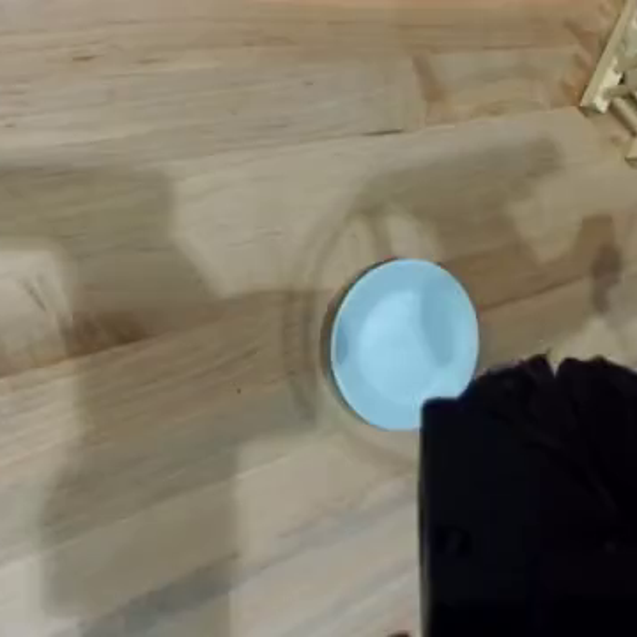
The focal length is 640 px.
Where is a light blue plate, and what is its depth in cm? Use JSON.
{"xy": [406, 326], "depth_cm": 43.3}
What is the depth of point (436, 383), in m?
0.45
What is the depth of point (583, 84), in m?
0.51
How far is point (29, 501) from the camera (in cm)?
32.5
